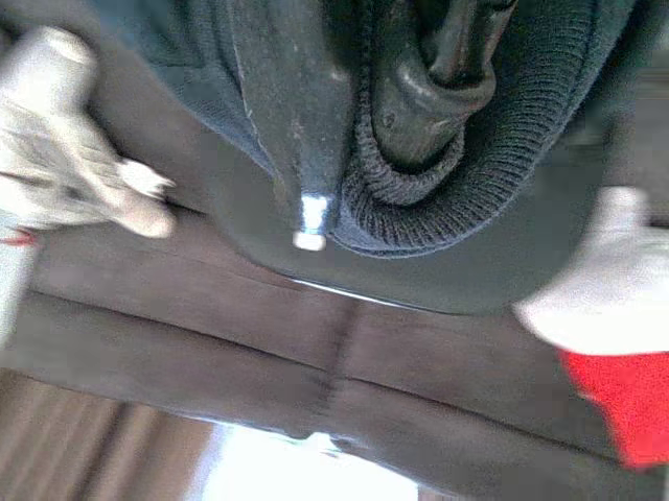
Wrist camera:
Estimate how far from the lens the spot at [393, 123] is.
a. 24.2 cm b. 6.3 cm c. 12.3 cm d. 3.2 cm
b
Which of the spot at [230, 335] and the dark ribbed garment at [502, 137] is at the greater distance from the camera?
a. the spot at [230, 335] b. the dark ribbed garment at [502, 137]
a
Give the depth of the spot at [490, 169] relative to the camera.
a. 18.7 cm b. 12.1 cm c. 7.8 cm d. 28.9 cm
c
